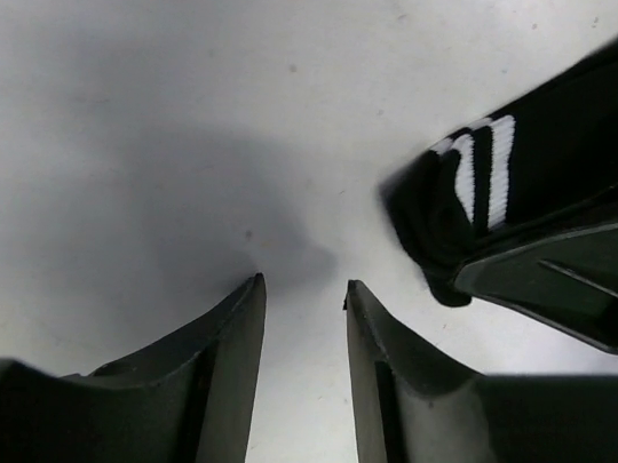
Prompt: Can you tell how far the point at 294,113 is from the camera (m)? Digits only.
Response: 0.124

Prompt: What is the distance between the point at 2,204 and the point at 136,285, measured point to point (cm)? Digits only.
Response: 4.0

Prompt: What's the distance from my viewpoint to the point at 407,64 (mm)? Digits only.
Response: 133

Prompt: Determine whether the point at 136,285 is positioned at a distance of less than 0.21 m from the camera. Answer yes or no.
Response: Yes.

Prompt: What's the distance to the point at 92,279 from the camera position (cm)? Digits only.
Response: 12.1

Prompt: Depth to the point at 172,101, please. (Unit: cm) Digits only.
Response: 10.6

